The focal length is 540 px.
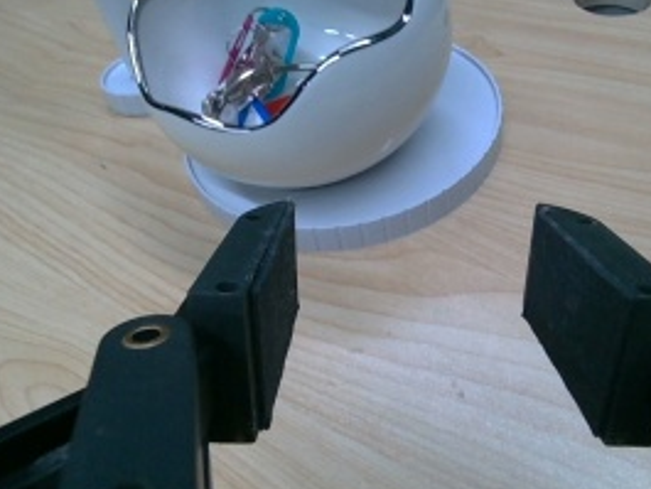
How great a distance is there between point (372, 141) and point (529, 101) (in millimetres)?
127

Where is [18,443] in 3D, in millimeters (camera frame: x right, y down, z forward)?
(-36, 23, 66)

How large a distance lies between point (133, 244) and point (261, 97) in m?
0.094

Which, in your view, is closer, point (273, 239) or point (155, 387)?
point (155, 387)

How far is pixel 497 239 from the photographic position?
0.226 m

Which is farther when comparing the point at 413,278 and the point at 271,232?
the point at 413,278

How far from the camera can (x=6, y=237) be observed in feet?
0.945

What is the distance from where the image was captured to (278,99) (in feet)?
0.850

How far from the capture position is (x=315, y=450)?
18.5cm

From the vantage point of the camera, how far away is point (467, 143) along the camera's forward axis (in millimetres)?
248

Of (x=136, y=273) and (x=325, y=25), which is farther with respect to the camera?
(x=325, y=25)

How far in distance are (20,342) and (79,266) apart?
0.136ft

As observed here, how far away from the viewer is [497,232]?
9.01 inches

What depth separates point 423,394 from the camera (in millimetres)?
190

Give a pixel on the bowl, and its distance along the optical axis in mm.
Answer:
(364,89), 184 mm

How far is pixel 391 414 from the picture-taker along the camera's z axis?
18.8cm

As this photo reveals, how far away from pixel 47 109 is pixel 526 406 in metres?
0.345

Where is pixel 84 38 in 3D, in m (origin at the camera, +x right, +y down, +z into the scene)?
(-0.186, -0.161, 0.425)
